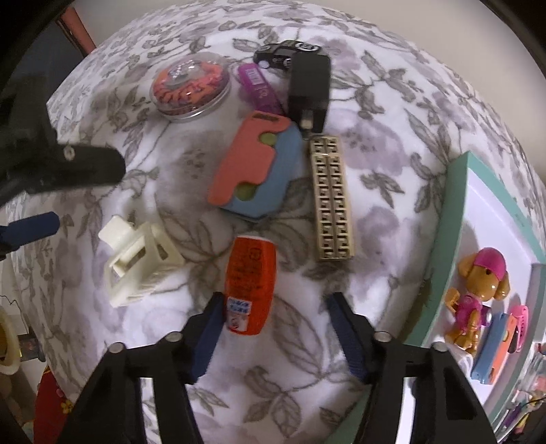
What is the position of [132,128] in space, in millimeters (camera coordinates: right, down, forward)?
(-139, -108, 146)

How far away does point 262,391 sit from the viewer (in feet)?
0.38

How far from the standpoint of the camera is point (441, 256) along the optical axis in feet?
0.35

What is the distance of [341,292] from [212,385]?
4.23 inches

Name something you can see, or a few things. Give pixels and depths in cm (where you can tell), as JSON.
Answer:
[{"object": "coral-and-blue case", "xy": [253, 167], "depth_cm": 11.5}, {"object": "black toy car", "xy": [287, 51]}, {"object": "pink cap", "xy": [491, 261]}, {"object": "orange bottle", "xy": [249, 287], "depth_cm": 10.1}, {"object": "round clear tin", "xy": [191, 85]}, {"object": "floral blanket", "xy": [392, 164], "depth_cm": 13.4}]

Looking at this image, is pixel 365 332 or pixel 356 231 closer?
pixel 365 332

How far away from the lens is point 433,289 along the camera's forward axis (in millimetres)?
101

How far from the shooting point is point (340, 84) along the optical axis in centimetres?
14.6

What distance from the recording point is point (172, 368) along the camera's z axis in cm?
5.5

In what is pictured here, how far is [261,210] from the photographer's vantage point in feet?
0.37

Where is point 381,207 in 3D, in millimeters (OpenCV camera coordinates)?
(71, -22, 129)

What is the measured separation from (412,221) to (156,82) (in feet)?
0.77

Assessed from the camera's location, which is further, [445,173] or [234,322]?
[445,173]

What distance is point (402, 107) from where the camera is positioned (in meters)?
0.14

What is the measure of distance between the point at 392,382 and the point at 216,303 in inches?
3.39

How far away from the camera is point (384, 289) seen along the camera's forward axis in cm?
12.2

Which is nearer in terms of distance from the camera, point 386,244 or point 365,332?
point 365,332
